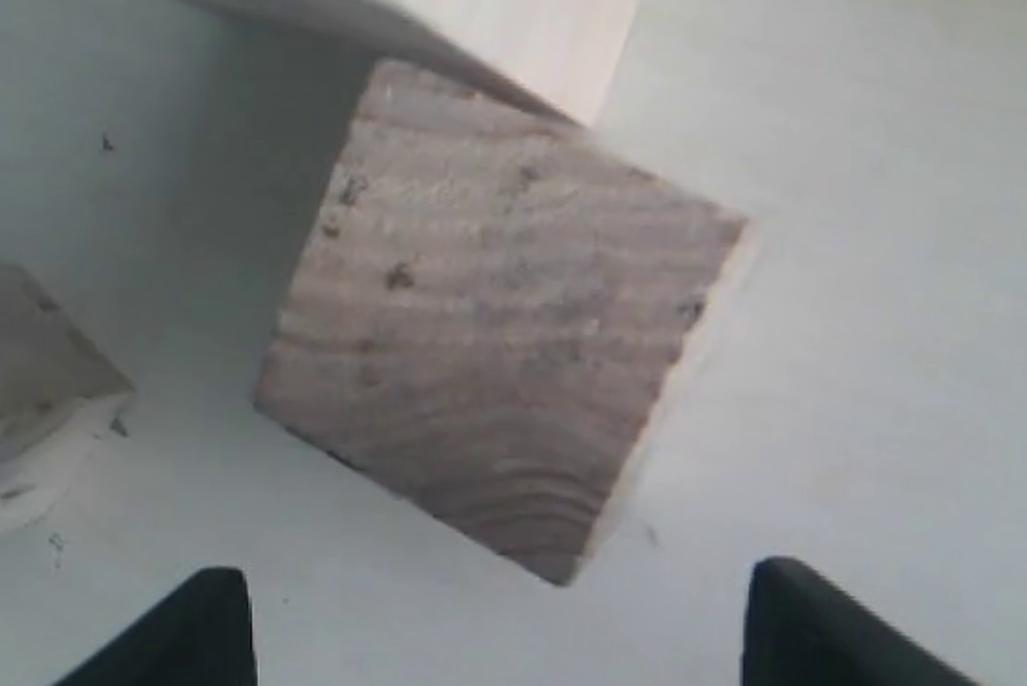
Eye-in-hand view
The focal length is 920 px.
Operator: Edge to edge, how wide is the small wooden cube located at 501,285, in cm? Return JSON.
Robot: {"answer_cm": 4.7}
Operator: How far from the camera would you say the large pale wooden cube located at 534,32 is, in cm? Return JSON.
Robot: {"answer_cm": 11.1}
Operator: Work out how far the small wooden cube located at 501,285 is from the camera's viewpoint. [cm] Return JSON.
Robot: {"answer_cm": 10.8}
